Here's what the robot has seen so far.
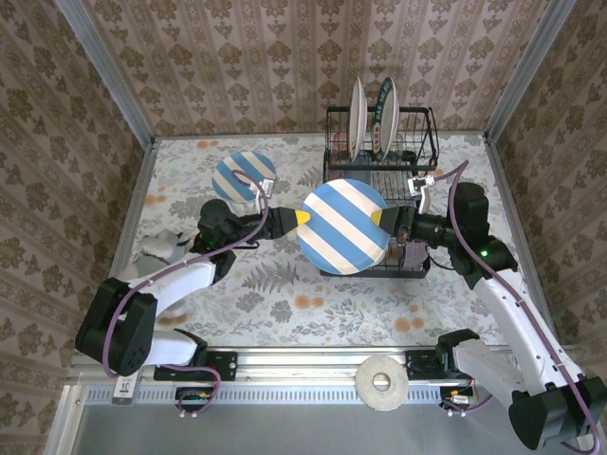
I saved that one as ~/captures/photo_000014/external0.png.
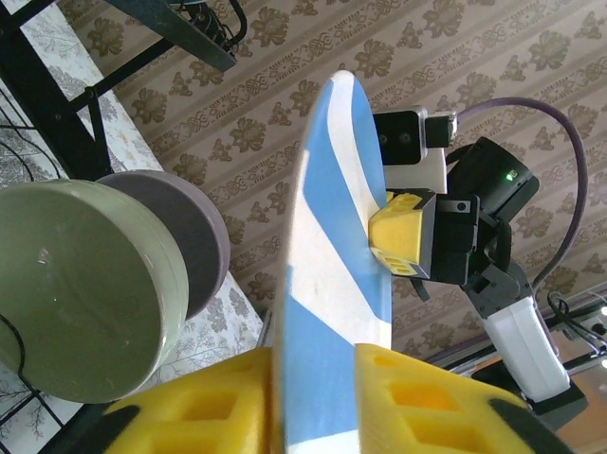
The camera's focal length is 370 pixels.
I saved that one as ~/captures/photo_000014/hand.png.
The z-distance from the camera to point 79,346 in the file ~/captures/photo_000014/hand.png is 0.274 m.
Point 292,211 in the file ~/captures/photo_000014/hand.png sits 0.097 m from the camera.
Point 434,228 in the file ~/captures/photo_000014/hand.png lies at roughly 0.260 m from the camera.
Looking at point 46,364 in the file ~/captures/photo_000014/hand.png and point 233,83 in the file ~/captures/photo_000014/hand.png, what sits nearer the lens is point 46,364 in the file ~/captures/photo_000014/hand.png.
